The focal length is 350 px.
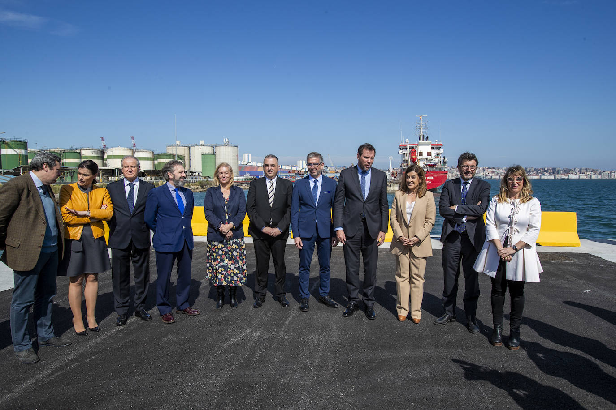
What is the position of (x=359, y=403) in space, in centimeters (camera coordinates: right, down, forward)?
(39, 149, 261)

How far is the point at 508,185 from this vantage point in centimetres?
370

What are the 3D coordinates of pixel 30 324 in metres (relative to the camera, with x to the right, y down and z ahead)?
(-3.20, 1.38, 4.01)

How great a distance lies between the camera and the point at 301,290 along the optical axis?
469 centimetres

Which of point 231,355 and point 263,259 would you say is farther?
point 263,259

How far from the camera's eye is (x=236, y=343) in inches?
142

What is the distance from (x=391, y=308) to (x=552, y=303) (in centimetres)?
224

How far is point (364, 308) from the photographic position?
4.63 m

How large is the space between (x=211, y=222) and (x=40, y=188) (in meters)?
1.83

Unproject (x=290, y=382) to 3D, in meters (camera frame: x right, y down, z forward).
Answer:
(-0.14, 1.48, 2.89)

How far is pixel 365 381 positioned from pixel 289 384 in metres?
0.63

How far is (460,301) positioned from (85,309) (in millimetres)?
5071

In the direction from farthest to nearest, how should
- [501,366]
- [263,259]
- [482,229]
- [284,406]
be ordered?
1. [263,259]
2. [482,229]
3. [501,366]
4. [284,406]

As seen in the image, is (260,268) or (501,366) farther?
(260,268)

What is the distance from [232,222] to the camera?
4.62 metres

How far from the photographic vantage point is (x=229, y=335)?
379 cm

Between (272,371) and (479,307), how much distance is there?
3.09m

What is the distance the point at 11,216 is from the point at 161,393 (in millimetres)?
2152

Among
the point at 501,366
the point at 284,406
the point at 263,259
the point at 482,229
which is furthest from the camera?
the point at 263,259

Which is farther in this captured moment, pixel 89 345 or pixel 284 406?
pixel 89 345

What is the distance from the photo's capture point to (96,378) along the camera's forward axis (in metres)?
2.94

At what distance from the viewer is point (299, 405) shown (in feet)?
8.50

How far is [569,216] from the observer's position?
8.80 metres
